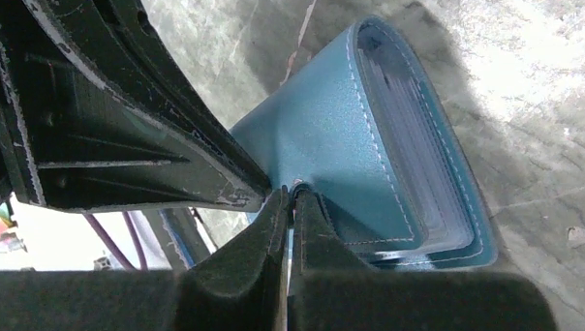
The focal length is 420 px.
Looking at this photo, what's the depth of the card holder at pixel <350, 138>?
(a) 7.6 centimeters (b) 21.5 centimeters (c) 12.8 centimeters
c
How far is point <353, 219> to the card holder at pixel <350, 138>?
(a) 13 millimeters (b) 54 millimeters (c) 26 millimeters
c
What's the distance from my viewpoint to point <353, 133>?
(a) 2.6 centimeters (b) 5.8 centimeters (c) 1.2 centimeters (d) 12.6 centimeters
d
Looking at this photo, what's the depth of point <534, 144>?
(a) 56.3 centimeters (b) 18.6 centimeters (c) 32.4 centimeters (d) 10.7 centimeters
d
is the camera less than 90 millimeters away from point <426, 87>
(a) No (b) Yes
a
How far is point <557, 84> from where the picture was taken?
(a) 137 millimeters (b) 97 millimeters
b
